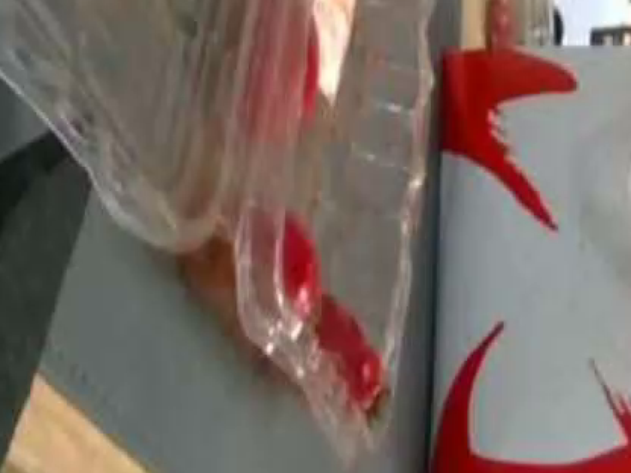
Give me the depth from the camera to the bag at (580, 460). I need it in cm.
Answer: 35.0
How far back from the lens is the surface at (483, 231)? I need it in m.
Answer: 0.419
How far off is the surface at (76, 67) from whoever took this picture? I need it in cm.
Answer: 13.4
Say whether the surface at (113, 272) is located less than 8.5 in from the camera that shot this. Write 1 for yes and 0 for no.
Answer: 1
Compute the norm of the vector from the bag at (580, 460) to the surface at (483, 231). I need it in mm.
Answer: 110
